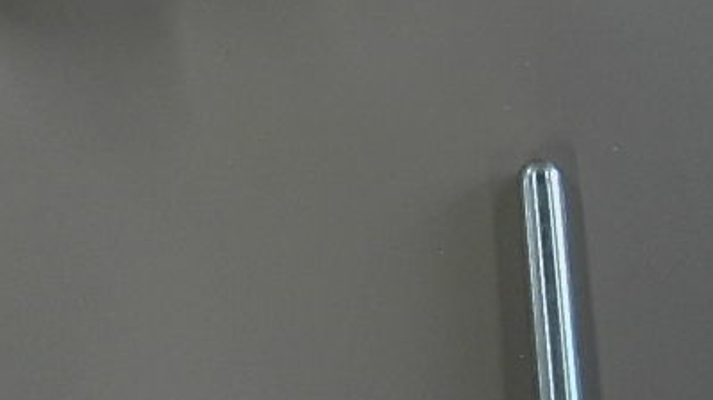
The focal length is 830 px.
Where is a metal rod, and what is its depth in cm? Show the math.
Location: (542, 186)
Opposite edges: (534, 338), (578, 335)
Size in pixels = √((578 - 534)² + (338 - 335)²) = 44 px
Physical size ≈ 2.3 cm
Depth = focal length × physical size / size in pixels = 830 × 2.3 / 44 = 43.4 cm
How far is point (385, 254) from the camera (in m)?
0.46
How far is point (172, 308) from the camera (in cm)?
45.8
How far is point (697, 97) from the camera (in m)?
0.45
